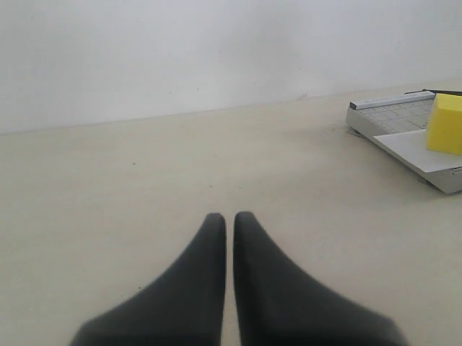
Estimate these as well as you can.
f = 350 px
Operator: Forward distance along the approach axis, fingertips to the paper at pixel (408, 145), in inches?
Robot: About 13.8 in.
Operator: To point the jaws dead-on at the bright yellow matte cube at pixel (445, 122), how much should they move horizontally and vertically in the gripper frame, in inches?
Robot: Move 11.3 in to the right and 1.8 in down.
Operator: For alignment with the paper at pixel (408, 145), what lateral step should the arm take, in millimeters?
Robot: My estimate is 256 mm to the right.
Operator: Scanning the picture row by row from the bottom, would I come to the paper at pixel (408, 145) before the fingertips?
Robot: No.
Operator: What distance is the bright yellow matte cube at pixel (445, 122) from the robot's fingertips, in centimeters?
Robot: 43.9 cm from the fingertips.
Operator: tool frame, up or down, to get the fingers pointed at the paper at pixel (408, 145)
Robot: For pointing at the paper at pixel (408, 145), the required vertical shift in the gripper frame is down.
